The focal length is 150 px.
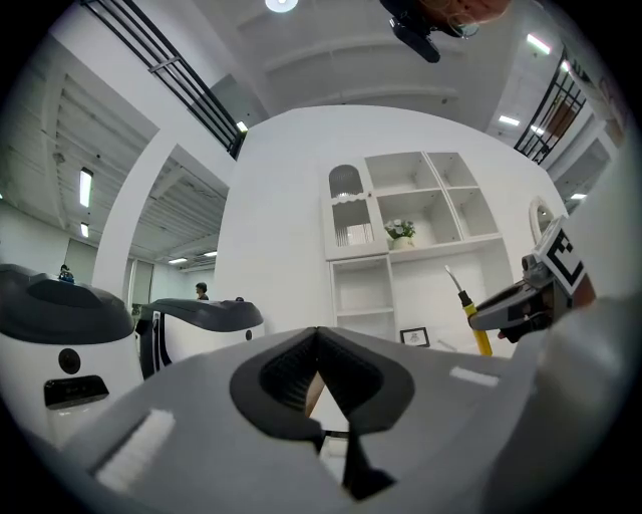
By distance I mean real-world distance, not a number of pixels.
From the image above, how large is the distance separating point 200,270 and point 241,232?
454.5 cm

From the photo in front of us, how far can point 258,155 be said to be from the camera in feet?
5.228

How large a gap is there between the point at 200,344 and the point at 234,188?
1650 mm

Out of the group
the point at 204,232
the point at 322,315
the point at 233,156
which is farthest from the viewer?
the point at 204,232

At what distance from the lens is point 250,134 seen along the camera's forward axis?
6.232 ft

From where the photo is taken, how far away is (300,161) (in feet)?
4.361

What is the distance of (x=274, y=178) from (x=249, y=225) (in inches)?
20.76

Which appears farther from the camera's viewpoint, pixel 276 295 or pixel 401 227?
pixel 276 295

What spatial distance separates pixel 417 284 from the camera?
2.662 ft

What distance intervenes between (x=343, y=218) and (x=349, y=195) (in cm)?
14.6

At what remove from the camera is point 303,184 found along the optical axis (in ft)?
4.028

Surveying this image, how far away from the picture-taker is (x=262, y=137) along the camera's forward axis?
173.1 centimetres

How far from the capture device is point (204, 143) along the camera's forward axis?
3.805 feet

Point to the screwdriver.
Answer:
(483, 340)

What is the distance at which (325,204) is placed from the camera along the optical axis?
810 millimetres

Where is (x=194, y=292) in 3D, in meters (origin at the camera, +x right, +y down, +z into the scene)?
(-4.058, 1.224, 4.054)

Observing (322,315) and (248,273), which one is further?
(248,273)

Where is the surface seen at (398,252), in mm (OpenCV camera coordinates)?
(373, -13, 660)
